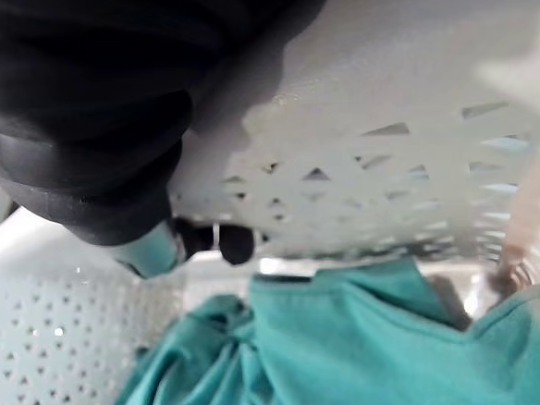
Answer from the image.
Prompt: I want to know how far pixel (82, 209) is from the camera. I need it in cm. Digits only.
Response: 5.6

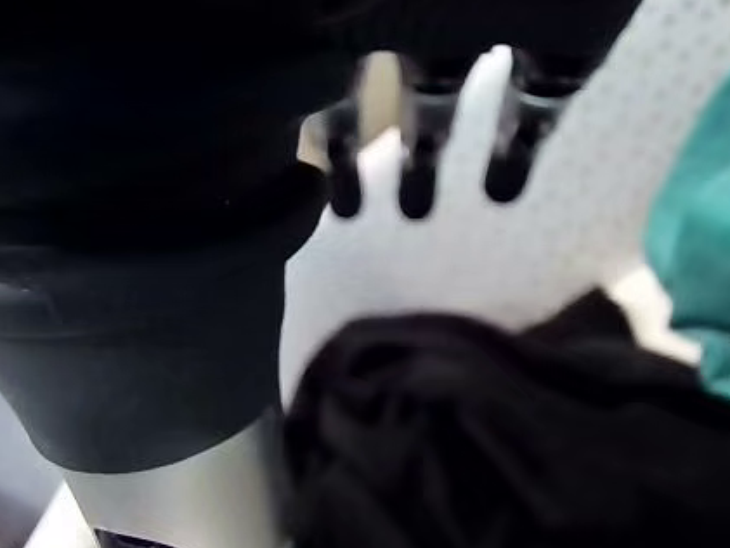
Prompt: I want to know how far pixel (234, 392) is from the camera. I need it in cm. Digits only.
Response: 7.0

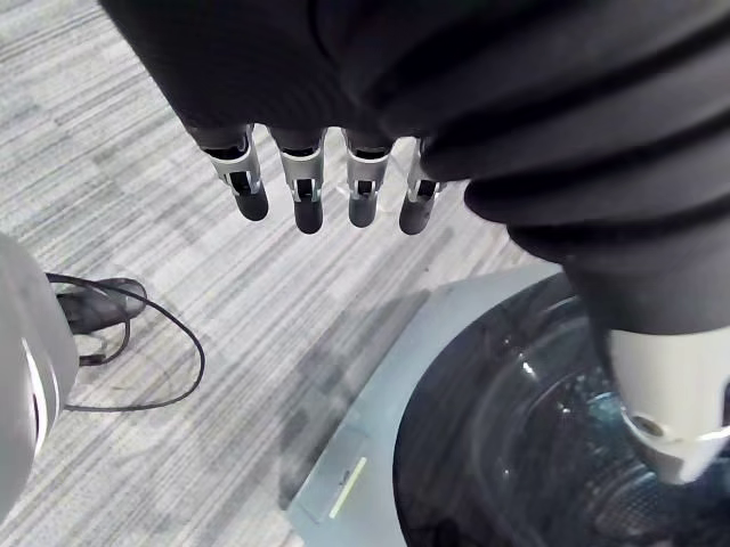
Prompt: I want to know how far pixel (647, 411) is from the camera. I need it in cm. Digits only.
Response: 12.5

